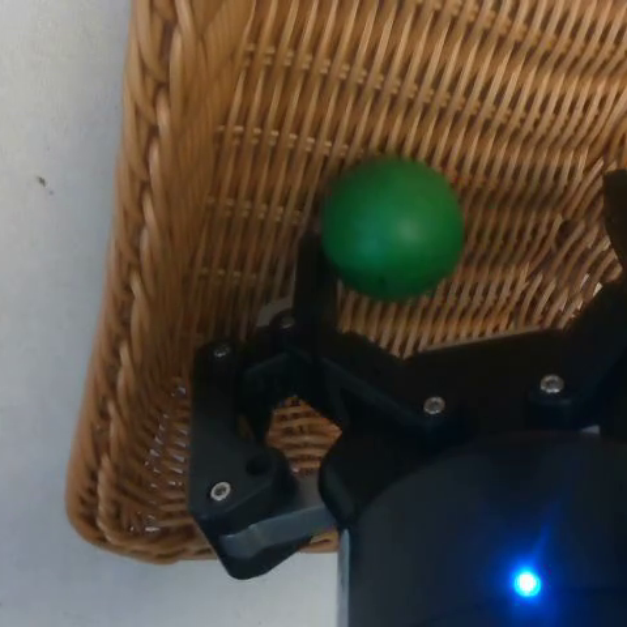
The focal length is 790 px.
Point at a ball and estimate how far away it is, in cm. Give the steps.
Location: (392, 230)
Endpoints: (320, 229), (464, 229)
Span in pixels = 464 − 320 = 144 px
True span ≈ 4.4 cm
Distance = focal length × true span ÷ span in pixels = 790 × 4.4 ÷ 144 = 24.1 cm
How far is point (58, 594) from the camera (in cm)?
38.5
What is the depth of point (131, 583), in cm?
39.1
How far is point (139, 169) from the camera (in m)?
0.180
